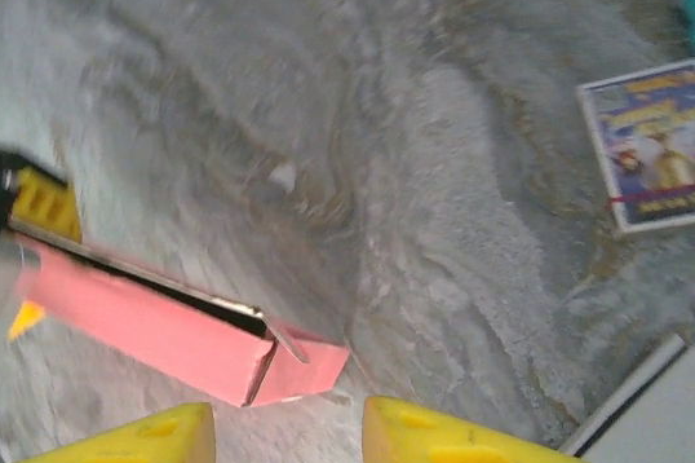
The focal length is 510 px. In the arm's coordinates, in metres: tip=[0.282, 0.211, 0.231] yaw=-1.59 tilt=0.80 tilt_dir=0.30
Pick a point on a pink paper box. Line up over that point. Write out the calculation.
Pink paper box: at (213, 342)
Spot straight below the gripper: (403, 401)
Gap right in the image ≈ -0.056 m
Gap up in the image ≈ 0.025 m
Image right, in the arm's axes = (cos(yaw), sin(yaw)) = (cos(-1.59), sin(-1.59)) = (-0.019, -1.000)
Image up, in the arm's axes = (-sin(yaw), cos(yaw)) = (1.000, -0.019)
Move = gap right × image right + gap up × image up = -0.056 × (-0.019, -1.000) + 0.025 × (1.000, -0.019) = (0.026, 0.056) m
Goal = tip + move = (0.282, 0.211) + (0.026, 0.056) = (0.308, 0.267) m
Distance to move = √(0.026² + 0.056²) = 0.062 m
Lined up already (within 0.02 m)? 0.062 ≥ 0.02, so no
